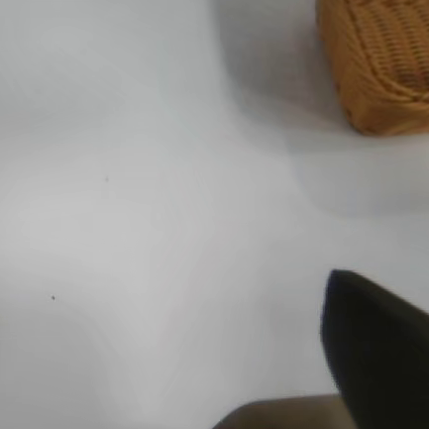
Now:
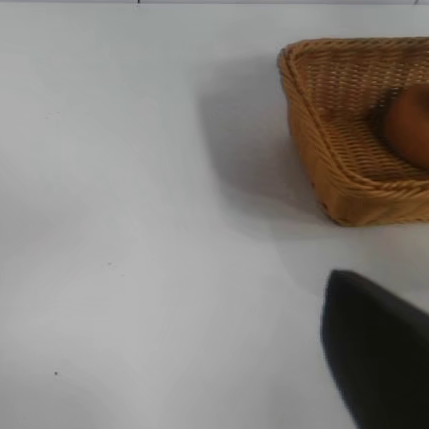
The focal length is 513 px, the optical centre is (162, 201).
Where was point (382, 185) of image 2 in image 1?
[422, 96]
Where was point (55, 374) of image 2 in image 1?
[52, 298]
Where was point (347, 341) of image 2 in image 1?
on the gripper
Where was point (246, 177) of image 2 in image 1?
[261, 75]
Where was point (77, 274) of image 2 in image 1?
[72, 188]
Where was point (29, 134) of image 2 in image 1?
[12, 19]
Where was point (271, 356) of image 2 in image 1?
[278, 278]
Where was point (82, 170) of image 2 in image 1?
[75, 66]
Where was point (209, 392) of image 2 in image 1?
[211, 315]
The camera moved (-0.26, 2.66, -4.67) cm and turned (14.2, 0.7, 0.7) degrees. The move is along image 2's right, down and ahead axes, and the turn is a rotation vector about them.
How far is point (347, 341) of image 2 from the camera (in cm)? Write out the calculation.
In image 1: it moves with the camera, so can't triangulate
Estimated depth ≈ 11.1 cm
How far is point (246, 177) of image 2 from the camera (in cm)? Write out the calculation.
In image 1: (261, 75)
Lens distortion: small
Corrected for the turn = (261, 75) rotated by (-14.2, -0.7, -0.7) degrees = (251, 204)
Disparity in y = 204 − 177 = 27 px
Pixels from centre = 204 − 201 = 3 px
Depth = (focal length × move down − pixels from centre × move ahead) / disparity = (513 × 2.66 − 3 × (-4.67)) / 27 = (1364.58 − (-14.01)) / 27 = 1378.59 / 27 = 51.1 cm
